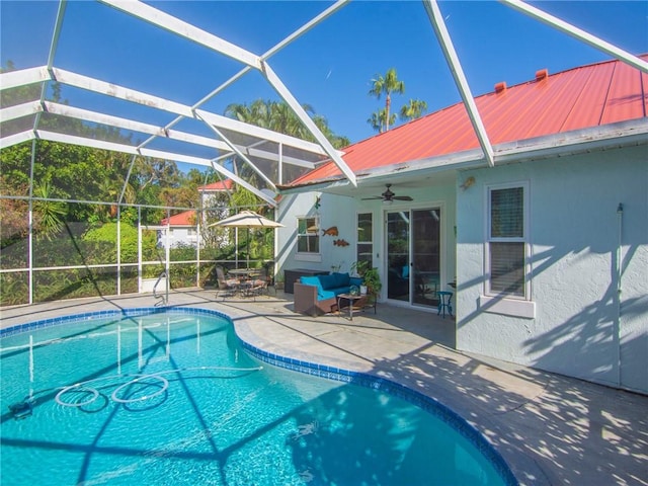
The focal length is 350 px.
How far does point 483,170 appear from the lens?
5.68m

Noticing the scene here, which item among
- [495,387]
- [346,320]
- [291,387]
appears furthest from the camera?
[346,320]

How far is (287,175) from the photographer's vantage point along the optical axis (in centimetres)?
1195

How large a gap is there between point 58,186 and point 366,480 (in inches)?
574

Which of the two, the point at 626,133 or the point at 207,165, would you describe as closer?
the point at 626,133

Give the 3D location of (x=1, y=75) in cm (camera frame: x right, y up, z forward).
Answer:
(-491, 255, 527)

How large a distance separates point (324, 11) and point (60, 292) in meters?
11.6

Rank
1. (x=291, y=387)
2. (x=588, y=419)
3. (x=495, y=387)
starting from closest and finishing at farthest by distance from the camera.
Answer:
(x=588, y=419) → (x=495, y=387) → (x=291, y=387)

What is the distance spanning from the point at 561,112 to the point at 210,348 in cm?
814

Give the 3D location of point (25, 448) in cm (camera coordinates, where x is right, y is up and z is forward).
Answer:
(-351, -241, 407)

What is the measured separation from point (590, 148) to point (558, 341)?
2.69m

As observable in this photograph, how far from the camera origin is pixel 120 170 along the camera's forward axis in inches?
851

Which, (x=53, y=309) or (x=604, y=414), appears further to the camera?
(x=53, y=309)

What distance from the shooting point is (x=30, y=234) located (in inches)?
401

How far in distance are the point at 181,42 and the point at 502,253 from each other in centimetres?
642

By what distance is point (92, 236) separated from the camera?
11.6 metres

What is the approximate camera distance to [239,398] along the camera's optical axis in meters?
5.27

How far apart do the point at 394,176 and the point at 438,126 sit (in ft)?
10.1

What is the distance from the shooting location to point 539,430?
357 centimetres

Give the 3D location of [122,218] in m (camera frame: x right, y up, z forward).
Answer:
(-8.56, 1.05, 14.66)

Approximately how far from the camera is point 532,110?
6.72 m

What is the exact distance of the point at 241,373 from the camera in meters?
6.17
